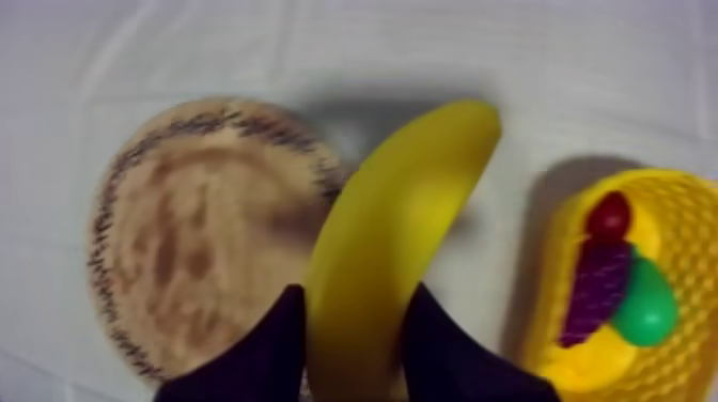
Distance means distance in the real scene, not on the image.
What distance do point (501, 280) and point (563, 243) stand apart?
0.334ft

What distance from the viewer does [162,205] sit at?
36.8cm

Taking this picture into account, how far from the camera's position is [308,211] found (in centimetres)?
35.2

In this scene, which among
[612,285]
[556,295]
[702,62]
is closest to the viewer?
[556,295]

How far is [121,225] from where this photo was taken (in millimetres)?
370

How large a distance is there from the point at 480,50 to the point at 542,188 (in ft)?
0.443

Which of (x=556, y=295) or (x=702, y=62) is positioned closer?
(x=556, y=295)

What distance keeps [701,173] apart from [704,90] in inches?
3.62

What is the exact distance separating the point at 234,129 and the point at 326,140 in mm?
87

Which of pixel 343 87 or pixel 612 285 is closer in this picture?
pixel 612 285

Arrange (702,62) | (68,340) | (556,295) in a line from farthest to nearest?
(68,340) → (702,62) → (556,295)

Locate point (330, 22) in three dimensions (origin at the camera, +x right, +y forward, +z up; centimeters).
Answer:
(-3.7, 35.8, 16.6)

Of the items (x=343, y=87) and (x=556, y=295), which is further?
(x=343, y=87)

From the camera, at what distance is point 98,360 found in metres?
0.380

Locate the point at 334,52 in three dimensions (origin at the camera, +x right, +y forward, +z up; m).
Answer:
(-0.032, 0.357, 0.136)

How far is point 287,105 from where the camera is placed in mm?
361

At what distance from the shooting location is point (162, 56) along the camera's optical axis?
14.67 inches

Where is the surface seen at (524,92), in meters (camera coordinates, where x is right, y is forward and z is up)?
(0.137, 0.344, 0.099)

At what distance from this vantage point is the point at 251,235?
1.183ft

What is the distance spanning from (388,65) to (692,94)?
1.063 ft

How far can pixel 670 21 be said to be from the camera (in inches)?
12.94

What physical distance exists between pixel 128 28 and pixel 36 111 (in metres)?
0.172

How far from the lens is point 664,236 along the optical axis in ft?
1.066
